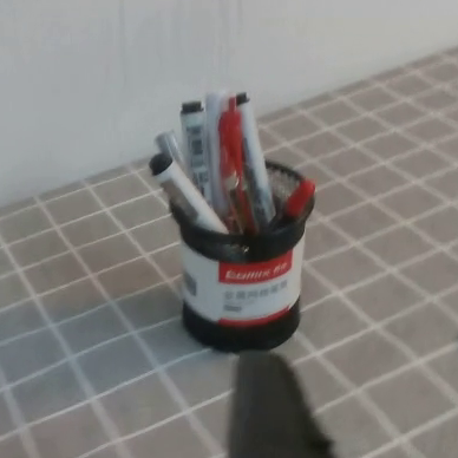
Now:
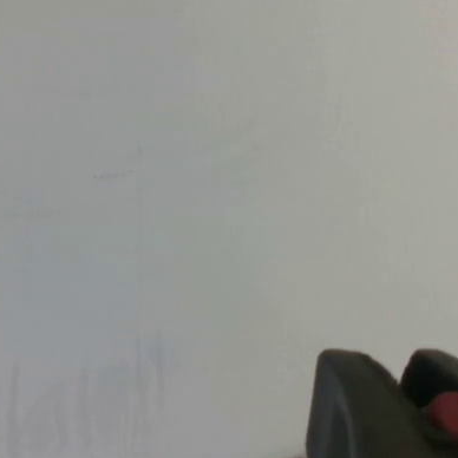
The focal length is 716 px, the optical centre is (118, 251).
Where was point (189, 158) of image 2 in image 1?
out of view
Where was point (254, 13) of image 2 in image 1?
out of view
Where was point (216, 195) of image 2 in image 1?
out of view
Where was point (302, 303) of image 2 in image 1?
out of view
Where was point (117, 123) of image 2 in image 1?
out of view
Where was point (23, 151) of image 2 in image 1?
out of view
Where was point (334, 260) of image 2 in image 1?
out of view
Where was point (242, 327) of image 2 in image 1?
out of view
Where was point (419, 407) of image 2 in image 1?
on the gripper
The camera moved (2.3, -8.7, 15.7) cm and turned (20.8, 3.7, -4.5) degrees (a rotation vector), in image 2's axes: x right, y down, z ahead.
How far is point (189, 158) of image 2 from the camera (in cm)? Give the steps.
Same point in image 1: out of view, so can't triangulate
Depth by eye ~ 50.3 cm
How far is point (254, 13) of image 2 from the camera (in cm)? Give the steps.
Same point in image 1: out of view, so can't triangulate
Depth by eye ~ 49.2 cm
